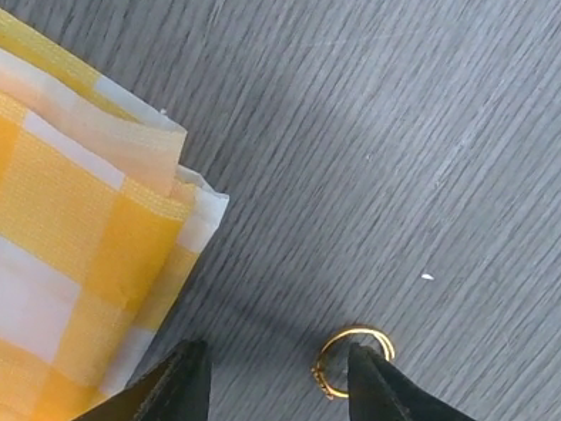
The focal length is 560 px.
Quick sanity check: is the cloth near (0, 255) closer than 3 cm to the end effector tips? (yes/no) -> no
